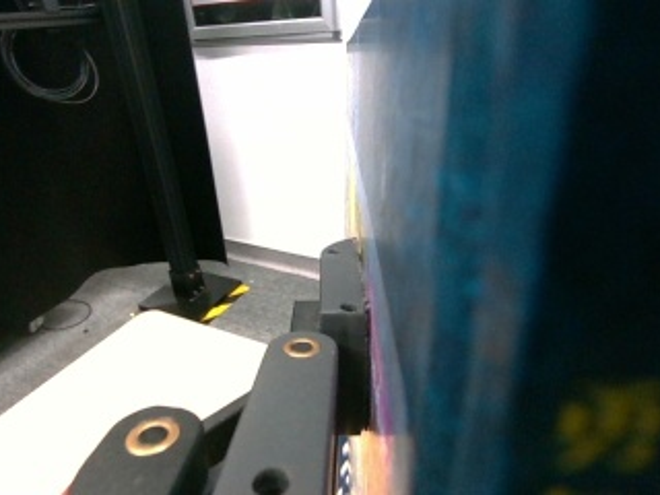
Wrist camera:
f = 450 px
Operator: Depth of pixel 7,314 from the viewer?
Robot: About 151 cm.
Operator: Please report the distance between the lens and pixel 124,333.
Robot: Estimated at 69 cm.
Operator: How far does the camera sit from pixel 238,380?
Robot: It's about 58 cm away.
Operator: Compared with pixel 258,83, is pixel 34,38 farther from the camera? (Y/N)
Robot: N.
